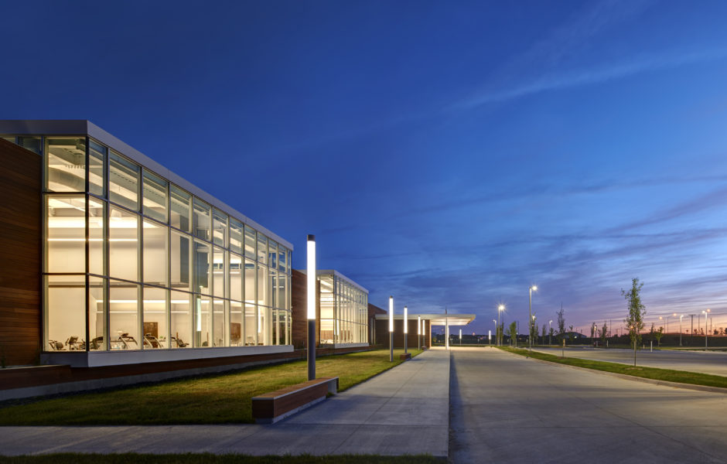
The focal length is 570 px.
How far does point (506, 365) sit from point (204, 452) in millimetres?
30116

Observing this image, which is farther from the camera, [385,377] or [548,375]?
[548,375]

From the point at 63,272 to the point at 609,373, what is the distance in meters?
24.1

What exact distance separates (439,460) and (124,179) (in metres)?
15.9

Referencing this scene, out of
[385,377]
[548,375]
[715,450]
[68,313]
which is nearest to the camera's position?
[715,450]

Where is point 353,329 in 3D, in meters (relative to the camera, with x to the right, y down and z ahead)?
(-1.14, 10.56, 61.69)

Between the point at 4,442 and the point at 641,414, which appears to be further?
the point at 641,414

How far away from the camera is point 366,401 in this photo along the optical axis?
14461 millimetres

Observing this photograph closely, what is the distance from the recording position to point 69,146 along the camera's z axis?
17.4 m

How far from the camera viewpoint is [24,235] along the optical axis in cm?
1616

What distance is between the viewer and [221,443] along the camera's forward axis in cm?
902

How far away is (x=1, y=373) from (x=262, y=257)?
19111mm

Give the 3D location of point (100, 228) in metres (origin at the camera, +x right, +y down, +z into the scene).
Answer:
(-8.86, -0.12, 19.14)

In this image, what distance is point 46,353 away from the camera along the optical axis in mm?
16156

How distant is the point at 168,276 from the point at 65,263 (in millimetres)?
4514

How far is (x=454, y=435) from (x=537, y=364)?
2891 centimetres

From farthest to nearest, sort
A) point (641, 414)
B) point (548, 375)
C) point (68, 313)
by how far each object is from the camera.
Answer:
point (548, 375) > point (68, 313) > point (641, 414)

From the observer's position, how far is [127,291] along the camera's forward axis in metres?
27.1

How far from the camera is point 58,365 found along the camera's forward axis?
16078 mm

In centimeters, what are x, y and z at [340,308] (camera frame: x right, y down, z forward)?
(-223, 743, 5534)

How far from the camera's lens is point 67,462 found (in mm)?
7602

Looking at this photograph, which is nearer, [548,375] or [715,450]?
[715,450]

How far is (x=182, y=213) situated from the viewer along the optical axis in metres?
24.1
